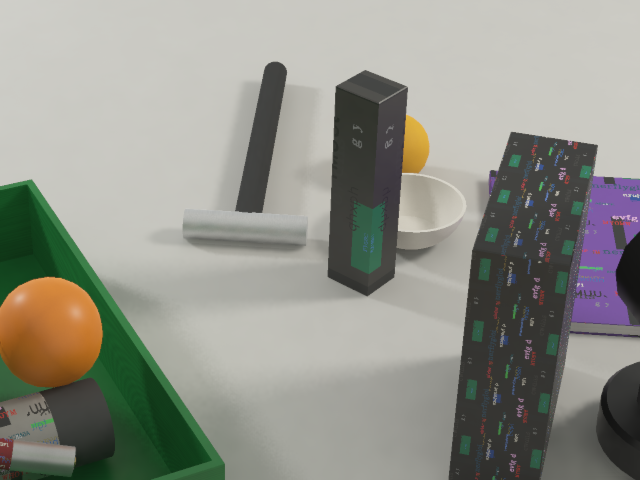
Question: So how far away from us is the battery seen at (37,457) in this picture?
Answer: I'd estimate 1046 mm.

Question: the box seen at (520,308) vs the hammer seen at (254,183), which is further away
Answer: The farther one is the hammer.

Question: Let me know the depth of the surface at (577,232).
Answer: The depth is 1031 mm.

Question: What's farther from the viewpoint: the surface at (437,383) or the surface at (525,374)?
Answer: Probably the surface at (437,383).

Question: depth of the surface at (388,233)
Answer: It's about 1304 mm away.

